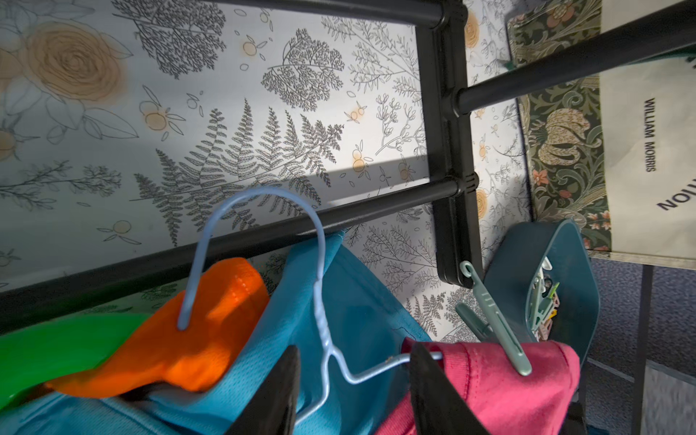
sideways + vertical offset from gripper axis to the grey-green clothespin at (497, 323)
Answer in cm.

10.5 cm right / 5.7 cm down

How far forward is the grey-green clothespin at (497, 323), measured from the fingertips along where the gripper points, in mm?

63 mm

